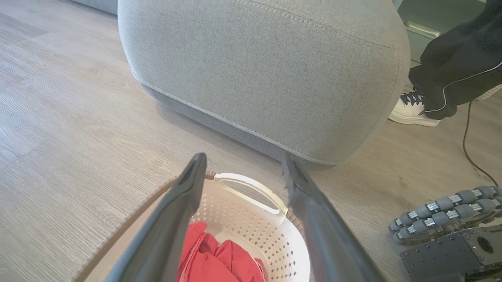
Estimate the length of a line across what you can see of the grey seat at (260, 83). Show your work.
Physical size ≈ 53.2 cm
Edge pixels: (140, 83), (404, 83)
Apparent size = 404 - 140 = 264 px
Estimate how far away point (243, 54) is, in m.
0.307
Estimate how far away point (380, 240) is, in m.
0.411
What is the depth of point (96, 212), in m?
0.364
